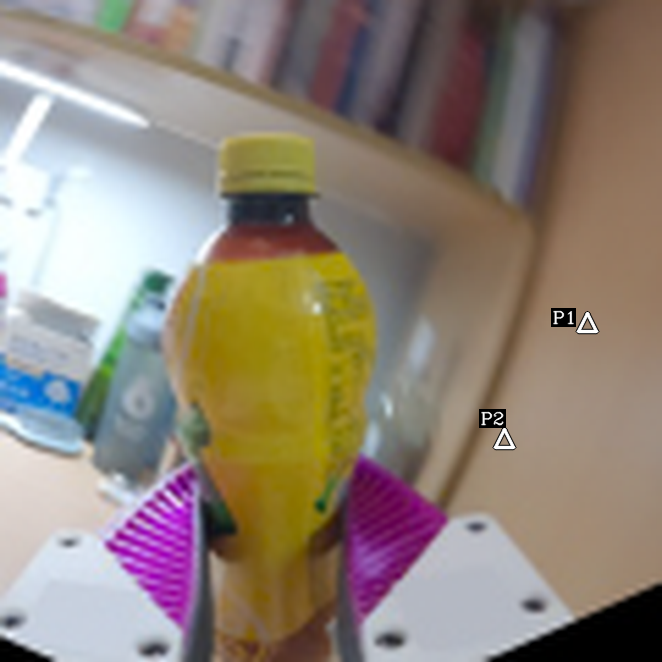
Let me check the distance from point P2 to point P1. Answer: 151 mm
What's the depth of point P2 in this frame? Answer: 489 mm
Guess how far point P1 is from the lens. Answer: 422 mm
